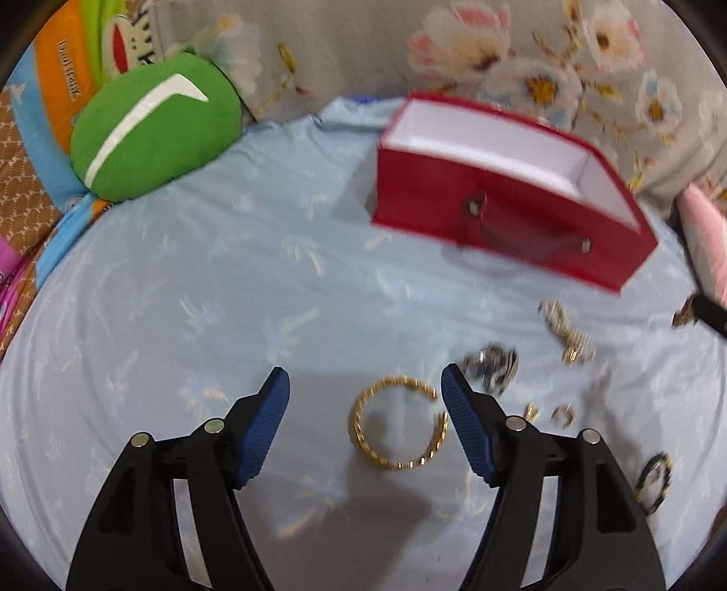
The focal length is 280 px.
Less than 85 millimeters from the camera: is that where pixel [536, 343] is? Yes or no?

No.

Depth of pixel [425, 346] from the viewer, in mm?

193

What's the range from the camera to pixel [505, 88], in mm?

359

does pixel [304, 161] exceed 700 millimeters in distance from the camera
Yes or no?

No.

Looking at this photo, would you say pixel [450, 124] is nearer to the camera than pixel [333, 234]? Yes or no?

No.

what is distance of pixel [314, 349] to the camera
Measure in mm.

189

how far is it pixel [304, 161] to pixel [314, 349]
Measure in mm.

293

